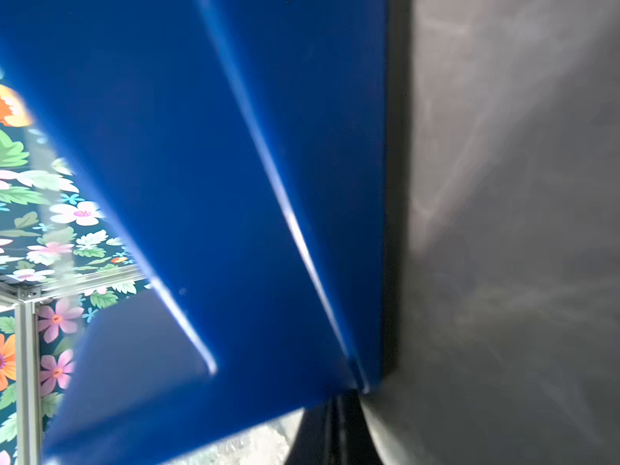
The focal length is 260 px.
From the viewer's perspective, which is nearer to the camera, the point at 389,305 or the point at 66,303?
the point at 389,305

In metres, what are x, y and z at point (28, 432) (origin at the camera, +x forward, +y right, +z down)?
(0.645, -0.642, 0.425)

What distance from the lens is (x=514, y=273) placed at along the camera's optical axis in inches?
1.63

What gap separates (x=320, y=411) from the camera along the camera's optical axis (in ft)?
0.226

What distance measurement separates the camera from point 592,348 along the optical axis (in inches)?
1.38

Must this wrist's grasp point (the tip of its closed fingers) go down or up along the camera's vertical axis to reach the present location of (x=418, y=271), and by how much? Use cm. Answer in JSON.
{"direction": "up", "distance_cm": 4.1}

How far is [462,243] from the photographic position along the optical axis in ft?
0.159

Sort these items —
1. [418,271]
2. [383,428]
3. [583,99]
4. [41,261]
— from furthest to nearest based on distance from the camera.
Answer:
[41,261]
[383,428]
[418,271]
[583,99]

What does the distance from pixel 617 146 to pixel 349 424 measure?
0.233 ft

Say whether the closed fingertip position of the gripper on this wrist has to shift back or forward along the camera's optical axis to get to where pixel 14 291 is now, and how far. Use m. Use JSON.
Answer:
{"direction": "forward", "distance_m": 0.593}

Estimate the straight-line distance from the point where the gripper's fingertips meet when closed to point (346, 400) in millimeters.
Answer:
25

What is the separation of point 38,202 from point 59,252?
215mm

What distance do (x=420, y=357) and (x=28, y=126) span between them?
1.553 feet

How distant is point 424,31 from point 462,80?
0.012 meters

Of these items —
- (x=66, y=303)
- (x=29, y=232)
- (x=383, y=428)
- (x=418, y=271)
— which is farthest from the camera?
(x=66, y=303)

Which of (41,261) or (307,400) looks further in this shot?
(41,261)

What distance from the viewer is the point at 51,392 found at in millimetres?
703

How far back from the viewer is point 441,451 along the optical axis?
2.51 inches

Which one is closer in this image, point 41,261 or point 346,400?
point 346,400

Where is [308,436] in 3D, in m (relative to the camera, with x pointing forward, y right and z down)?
(0.063, 0.000, 0.045)

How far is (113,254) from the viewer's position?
2.334 ft

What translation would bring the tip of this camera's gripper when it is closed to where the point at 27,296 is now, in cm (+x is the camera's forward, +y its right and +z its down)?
(61.7, -72.8, 10.4)

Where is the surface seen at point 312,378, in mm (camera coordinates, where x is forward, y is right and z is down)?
(61, 1, 31)

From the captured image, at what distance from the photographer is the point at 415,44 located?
48 millimetres

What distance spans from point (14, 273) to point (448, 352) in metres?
0.910

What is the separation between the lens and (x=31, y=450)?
0.637 metres
